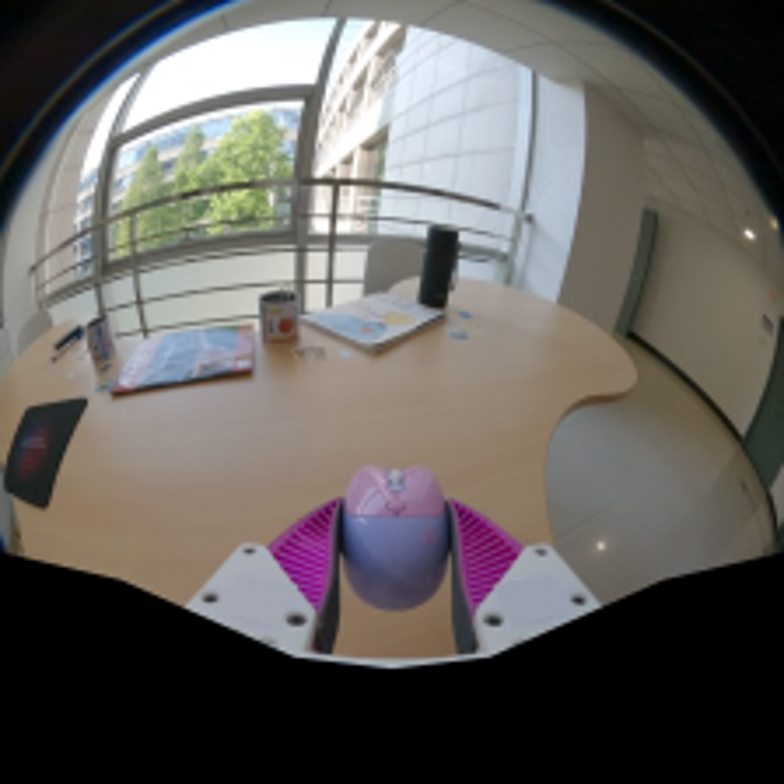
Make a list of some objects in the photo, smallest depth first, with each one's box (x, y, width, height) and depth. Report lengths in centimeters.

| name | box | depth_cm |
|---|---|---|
| colorful magazine | [112, 326, 144, 70] | 44.3 |
| printed can | [259, 290, 39, 53] | 48.8 |
| colorful magazine | [301, 294, 143, 56] | 64.1 |
| black cylindrical speaker | [420, 228, 38, 80] | 68.1 |
| white chair | [364, 238, 60, 56] | 141.6 |

